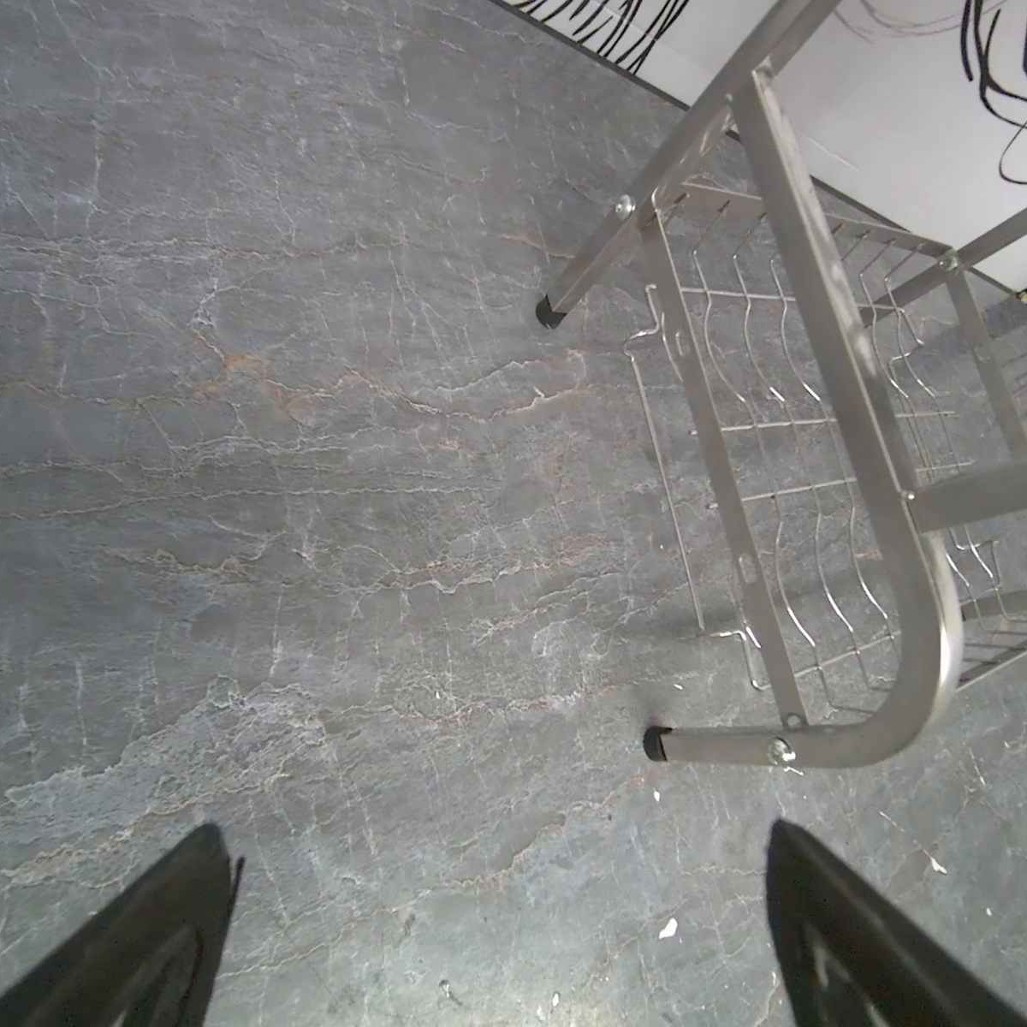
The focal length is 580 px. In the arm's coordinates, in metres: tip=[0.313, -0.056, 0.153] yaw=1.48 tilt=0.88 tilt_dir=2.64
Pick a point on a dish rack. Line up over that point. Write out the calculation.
Dish rack: at (750, 344)
Spot straight below the gripper: (327, 780)
Gap right in the picture: about 0.274 m
Gap up in the picture: about 0.260 m
Picture right, in the arm's axes = (cos(yaw), sin(yaw)) = (cos(1.48), sin(1.48)) = (0.091, 0.996)
Picture up, in the arm's axes = (-sin(yaw), cos(yaw)) = (-0.996, 0.091)
Move = gap right * picture right + gap up * picture up = 0.274 * (0.091, 0.996) + 0.260 * (-0.996, 0.091) = (-0.234, 0.297) m
Goal = tip + move = (0.313, -0.056) + (-0.234, 0.297) = (0.079, 0.241) m
Length of the move = sqrt((-0.234)^2 + 0.297^2) = 0.378 m
Lined up before moving (within 0.02 m)? 0.378 >= 0.02, so no
